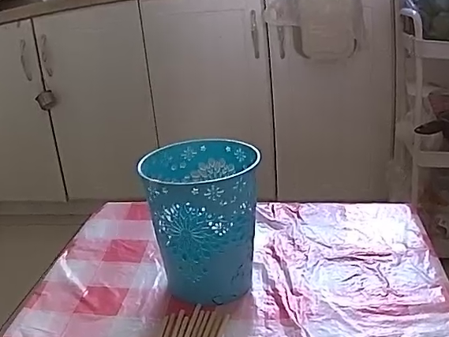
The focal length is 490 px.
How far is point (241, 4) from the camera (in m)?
1.244
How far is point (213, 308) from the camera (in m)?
0.534
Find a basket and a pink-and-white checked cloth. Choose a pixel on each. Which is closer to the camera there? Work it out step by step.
Basket: at (199, 185), depth ≈ 45.7 cm
Pink-and-white checked cloth: at (353, 291), depth ≈ 52.3 cm
Compare the depths: 45.7 < 52.3
Closer: basket
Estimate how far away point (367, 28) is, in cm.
117.5
